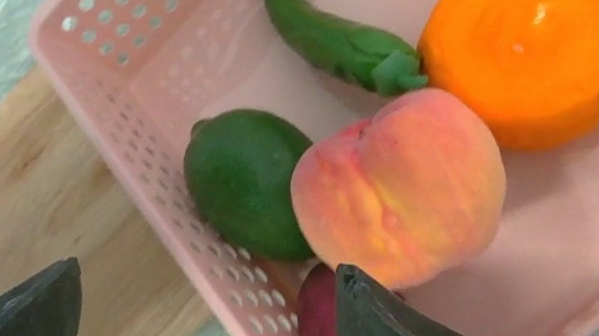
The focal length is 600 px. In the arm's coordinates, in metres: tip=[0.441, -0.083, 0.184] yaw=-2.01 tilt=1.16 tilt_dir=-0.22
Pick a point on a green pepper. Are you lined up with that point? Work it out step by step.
Green pepper: pixel (347, 48)
Going straight down, the gripper lands at: (369, 308)
Offset right in the image ≈ 0.012 m (as if seen from straight overhead; perspective puts the point's pixel left of the landing spot)
Offset up in the image ≈ 0.112 m
Image right, in the arm's axes = (cos(yaw), sin(yaw)) = (cos(-2.01), sin(-2.01)) = (-0.425, -0.905)
Image up, in the arm's axes = (-sin(yaw), cos(yaw)) = (0.905, -0.425)
Move = offset right * image right + offset up * image up = 0.012 * (-0.425, -0.905) + 0.112 * (0.905, -0.425) = (0.096, -0.058) m
Target = tip + move = (0.441, -0.083) + (0.096, -0.058) = (0.537, -0.141) m
Length of the move = sqrt(0.096^2 + (-0.058)^2) = 0.112 m
Lined up (within 0.02 m)? 0.112 >= 0.02, so no
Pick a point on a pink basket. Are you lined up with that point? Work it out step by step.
Pink basket: pixel (162, 51)
Going straight down, the gripper lands at: (369, 308)
Offset right in the image ≈ -0.119 m
Offset up in the image ≈ 0.164 m
Image right, in the arm's axes = (cos(yaw), sin(yaw)) = (cos(-2.01), sin(-2.01)) = (-0.425, -0.905)
Image up, in the arm's axes = (-sin(yaw), cos(yaw)) = (0.905, -0.425)
Move = offset right * image right + offset up * image up = -0.119 * (-0.425, -0.905) + 0.164 * (0.905, -0.425) = (0.199, 0.038) m
Target = tip + move = (0.441, -0.083) + (0.199, 0.038) = (0.640, -0.045) m
Length of the move = sqrt(0.199^2 + 0.038^2) = 0.203 m
Lined up (within 0.02 m)? 0.203 >= 0.02, so no
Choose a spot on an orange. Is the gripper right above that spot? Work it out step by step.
Orange: pixel (529, 34)
Going straight down, the gripper lands at: (369, 308)
Offset right in the image ≈ 0.084 m
Offset up in the image ≈ 0.101 m
Image right, in the arm's axes = (cos(yaw), sin(yaw)) = (cos(-2.01), sin(-2.01)) = (-0.425, -0.905)
Image up, in the arm's axes = (-sin(yaw), cos(yaw)) = (0.905, -0.425)
Move = offset right * image right + offset up * image up = 0.084 * (-0.425, -0.905) + 0.101 * (0.905, -0.425) = (0.056, -0.119) m
Target = tip + move = (0.441, -0.083) + (0.056, -0.119) = (0.497, -0.202) m
Length of the move = sqrt(0.056^2 + (-0.119)^2) = 0.132 m
Lined up (within 0.02 m)? 0.132 >= 0.02, so no
